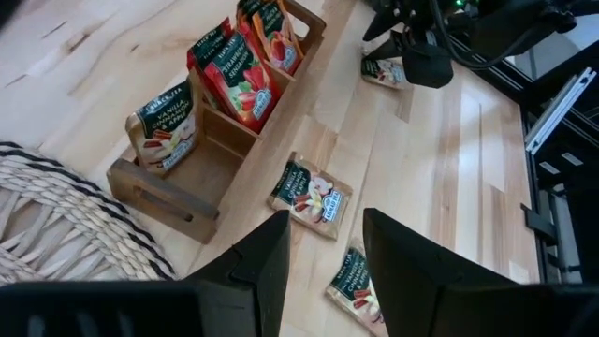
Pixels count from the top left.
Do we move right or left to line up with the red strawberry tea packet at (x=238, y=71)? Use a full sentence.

Measured against the claw, the red strawberry tea packet at (x=238, y=71) lies left.

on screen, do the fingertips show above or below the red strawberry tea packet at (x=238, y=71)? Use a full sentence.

The fingertips appear below the red strawberry tea packet at (x=238, y=71) in the photo.

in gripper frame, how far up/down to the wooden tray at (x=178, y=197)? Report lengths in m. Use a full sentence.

The up/down offset of the wooden tray at (x=178, y=197) from the tool axis, in the gripper's own frame, is 0.022 m down.

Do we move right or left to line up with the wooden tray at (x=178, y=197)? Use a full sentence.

Measured against the claw, the wooden tray at (x=178, y=197) lies left.

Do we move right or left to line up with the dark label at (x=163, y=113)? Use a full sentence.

Measured against the claw, the dark label at (x=163, y=113) lies left.

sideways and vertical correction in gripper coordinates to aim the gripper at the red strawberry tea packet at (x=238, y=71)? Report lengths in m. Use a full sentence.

Aligning the claw with the red strawberry tea packet at (x=238, y=71) in the end effector's frame takes 0.061 m left and 0.048 m up.

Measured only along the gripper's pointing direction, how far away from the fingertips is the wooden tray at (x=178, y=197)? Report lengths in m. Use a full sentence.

For the fingertips to be even with the wooden tray at (x=178, y=197), the arm must advance 0.069 m.

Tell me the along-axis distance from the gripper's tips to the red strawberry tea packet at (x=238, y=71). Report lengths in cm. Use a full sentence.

Moving straight along its axis, the tool tip reaches the level of the red strawberry tea packet at (x=238, y=71) after 15.8 cm.

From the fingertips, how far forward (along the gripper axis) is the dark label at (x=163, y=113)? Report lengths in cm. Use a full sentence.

Looking down the gripper's axis, the fingertips are behind the dark label at (x=163, y=113) by 9.3 cm.

